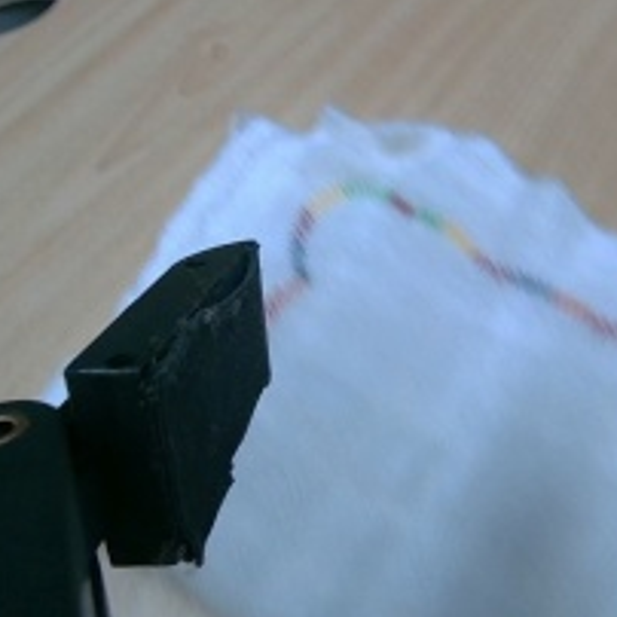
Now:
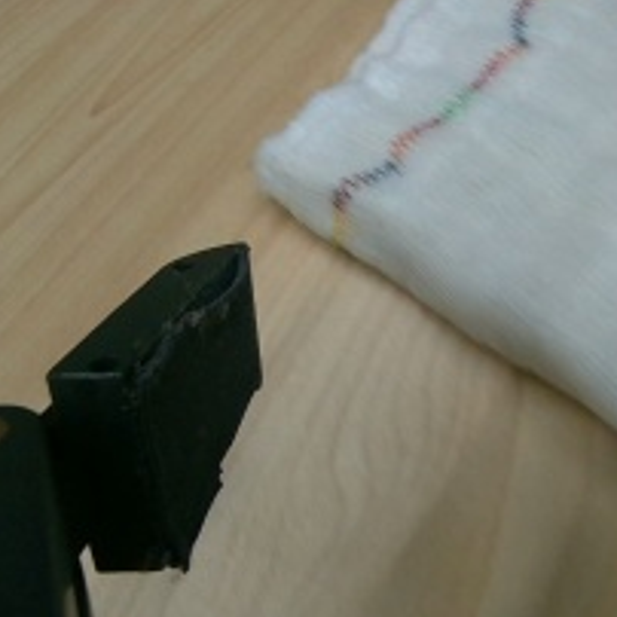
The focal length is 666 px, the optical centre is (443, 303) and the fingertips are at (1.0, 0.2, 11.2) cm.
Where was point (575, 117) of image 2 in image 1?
[364, 377]
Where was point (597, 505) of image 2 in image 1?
out of view
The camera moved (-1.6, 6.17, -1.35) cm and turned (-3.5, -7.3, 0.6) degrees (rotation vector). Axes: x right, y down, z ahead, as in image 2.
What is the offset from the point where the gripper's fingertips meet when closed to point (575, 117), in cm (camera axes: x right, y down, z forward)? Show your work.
Match in image 1: (364, 377)
Lens distortion: small
Corrected for the turn = (364, 377) rotated by (3.5, 7.3, -0.6) degrees = (450, 336)
Disparity in y = 336 − 117 = 219 px
Pixels from centre = 336 − 303 = 33 px
Depth = (focal length × move down − pixels from centre × move ahead) / disparity = (666 × 6.17 − 33 × (-1.35)) / 219 = (4109.22 − (-44.55)) / 219 = 4153.77 / 219 = 19.0 cm
Right of the camera = (x − centre x) × depth / focal length = (575 − 443) × 19.0 / 666 = 3.8 cm
Down from the camera = (y − centre y) × depth / focal length = (117 − 303) × 19.0 / 666 = -5.3 cm
From the fingertips = (right, down, depth) − fingertips = (3.8, -5.3, 19.0) − (1.0, 0.2, 11.2) = (2.8, -5.5, 7.8) cm
Would the fingertips close on that exact spot? no
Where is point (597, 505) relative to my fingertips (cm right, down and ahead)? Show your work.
Match in image 1: out of view, so can't triangulate
Estimated depth ≈ 13.4 cm
Right of the camera = (x − centre x) × depth / focal length = (597 − 443) × 13.4 / 666 = 3.1 cm
Down from the camera = (y − centre y) × depth / focal length = (505 − 303) × 13.4 / 666 = 4.1 cm
From the fingertips = (right, down, depth) − fingertips = (3.1, 4.1, 13.4) − (1.0, 0.2, 11.2) = (2.1, 3.9, 2.2) cm
Would the fingertips close on that exact spot? no
